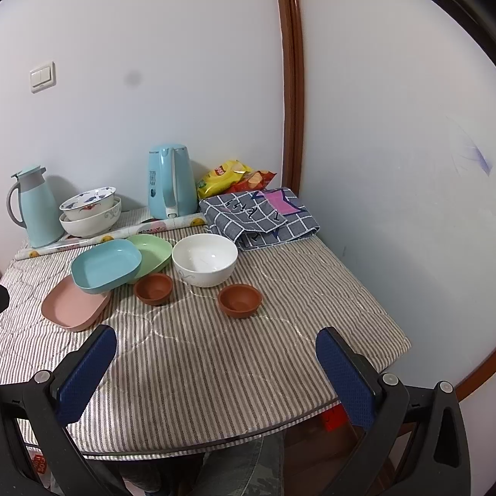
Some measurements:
Prompt: Ignore everything else; how wide is the white bowl at x=203, y=259?
Response: 11.8 cm

Prompt: What's the distance from my viewpoint to the brown bowls at x=153, y=287?
Response: 42.8 cm

Prompt: Depth reading at the plates at x=105, y=265?
Response: 44.6 cm

Prompt: The white bowl at x=203, y=259 — depth?
Response: 47.7 cm

